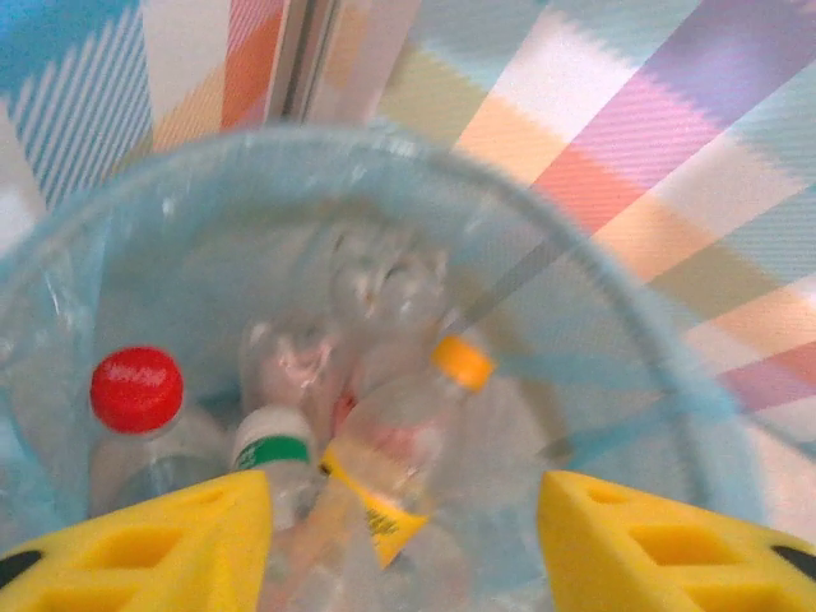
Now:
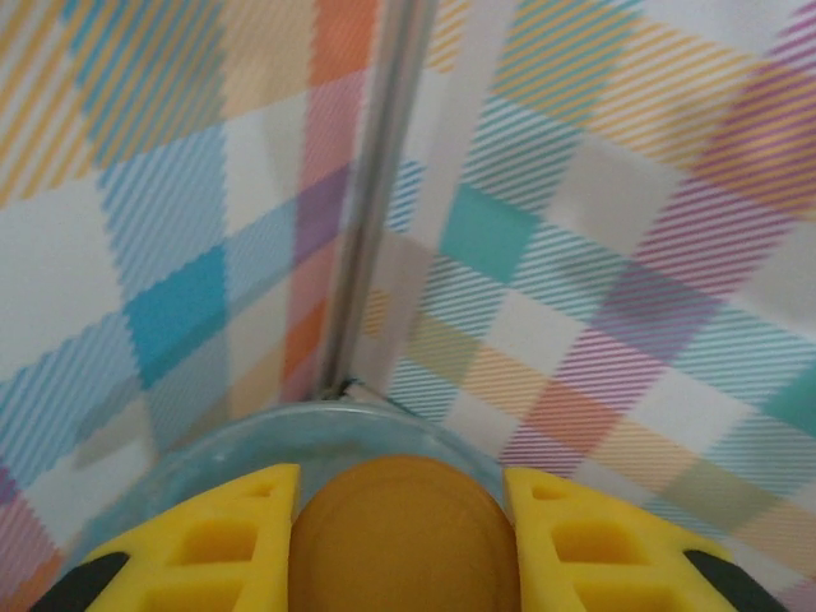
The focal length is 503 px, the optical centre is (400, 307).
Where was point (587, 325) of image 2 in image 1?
[640, 70]
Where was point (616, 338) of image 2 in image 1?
[674, 89]
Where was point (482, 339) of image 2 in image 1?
[490, 90]
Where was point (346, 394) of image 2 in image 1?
hidden
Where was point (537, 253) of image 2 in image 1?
out of view
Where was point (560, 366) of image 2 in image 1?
[586, 129]
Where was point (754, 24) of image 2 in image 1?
out of view
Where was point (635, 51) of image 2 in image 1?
out of view
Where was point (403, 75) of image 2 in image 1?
out of view
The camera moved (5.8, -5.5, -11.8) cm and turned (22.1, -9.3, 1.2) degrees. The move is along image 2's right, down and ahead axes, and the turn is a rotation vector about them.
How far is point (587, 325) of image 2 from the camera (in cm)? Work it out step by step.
In image 1: (640, 70)
Lens distortion: small
With the camera's turn undone = (640, 70) rotated by (-22.1, 9.3, -1.2) degrees = (715, 263)
Parallax in x = 715 - 587 = 128 px
Pixels from centre = 715 - 400 = 315 px
Depth = (focal length * move right - pixels from centre * move ahead) / parallax = (503 * 5.8 - 315 * (-11.8)) / 128 = (2917.4 - (-3717)) / 128 = 6634.4 / 128 = 51.8 cm
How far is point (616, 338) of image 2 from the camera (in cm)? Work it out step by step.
In image 1: (674, 89)
Lens distortion: small
With the camera's turn undone = (674, 89) rotated by (-22.1, 9.3, -1.2) degrees = (756, 278)
Parallax in x = 756 - 616 = 140 px
Pixels from centre = 756 - 400 = 356 px
Depth = (focal length * move right - pixels from centre * move ahead) / parallax = (503 * 5.8 - 356 * (-11.8)) / 140 = (2917.4 - (-4200.8)) / 140 = 7118.2 / 140 = 50.8 cm
